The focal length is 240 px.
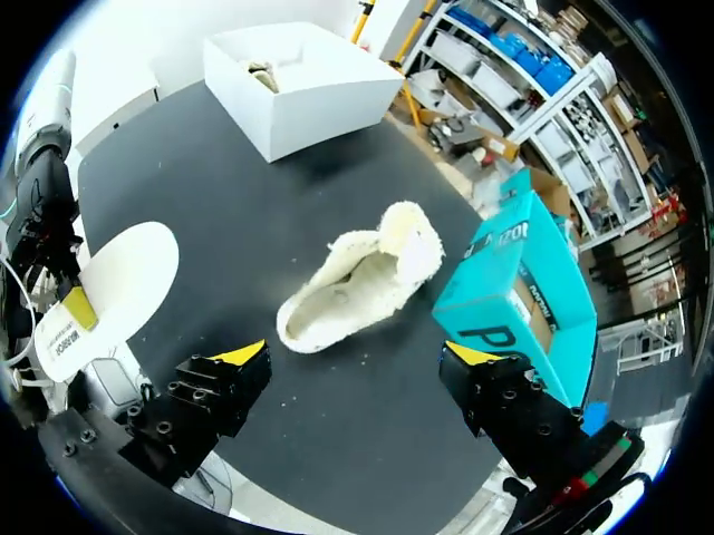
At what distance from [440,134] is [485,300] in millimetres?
1591

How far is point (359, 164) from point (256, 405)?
0.435 metres

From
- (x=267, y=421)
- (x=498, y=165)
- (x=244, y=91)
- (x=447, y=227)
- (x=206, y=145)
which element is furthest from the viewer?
(x=498, y=165)

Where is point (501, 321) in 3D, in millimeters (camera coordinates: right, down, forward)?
(187, 75, 260)

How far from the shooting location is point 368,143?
44.9cm

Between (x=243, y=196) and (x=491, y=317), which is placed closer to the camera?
(x=491, y=317)

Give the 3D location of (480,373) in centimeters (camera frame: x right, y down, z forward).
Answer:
(4.8, 4.3, 7.6)

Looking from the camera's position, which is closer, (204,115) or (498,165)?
(204,115)

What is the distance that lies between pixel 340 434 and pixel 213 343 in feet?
0.696

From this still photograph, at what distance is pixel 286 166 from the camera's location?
1.207 ft

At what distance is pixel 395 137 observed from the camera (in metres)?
0.485

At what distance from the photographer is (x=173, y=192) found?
0.286m

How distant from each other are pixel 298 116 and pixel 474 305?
0.377 metres

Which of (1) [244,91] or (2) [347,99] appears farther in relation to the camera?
(2) [347,99]

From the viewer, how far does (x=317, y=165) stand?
1.276ft

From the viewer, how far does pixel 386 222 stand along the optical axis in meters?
0.269

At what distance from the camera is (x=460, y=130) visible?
1.387 metres

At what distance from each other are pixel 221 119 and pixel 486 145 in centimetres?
179.8

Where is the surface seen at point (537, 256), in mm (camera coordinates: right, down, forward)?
(410, -17, 425)

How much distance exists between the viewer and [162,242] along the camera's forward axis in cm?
14.6

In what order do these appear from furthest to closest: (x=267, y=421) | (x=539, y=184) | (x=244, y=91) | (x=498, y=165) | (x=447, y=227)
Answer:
(x=498, y=165) → (x=539, y=184) → (x=447, y=227) → (x=244, y=91) → (x=267, y=421)

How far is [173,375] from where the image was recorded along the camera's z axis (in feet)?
0.712

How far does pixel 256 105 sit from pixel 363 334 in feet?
1.258
